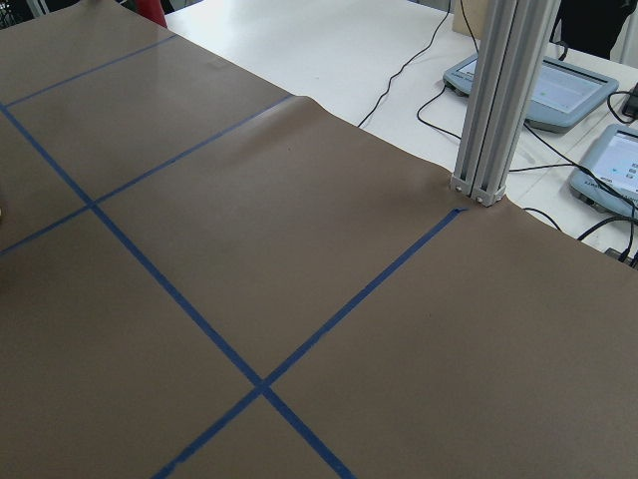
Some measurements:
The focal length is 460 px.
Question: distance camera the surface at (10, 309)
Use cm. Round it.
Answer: 56

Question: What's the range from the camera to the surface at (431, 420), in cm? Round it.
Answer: 44

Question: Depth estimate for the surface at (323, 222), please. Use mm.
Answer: 625

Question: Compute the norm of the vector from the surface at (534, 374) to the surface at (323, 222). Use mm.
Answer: 310

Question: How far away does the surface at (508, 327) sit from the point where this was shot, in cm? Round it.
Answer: 50

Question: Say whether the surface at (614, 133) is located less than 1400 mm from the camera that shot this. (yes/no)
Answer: Yes.

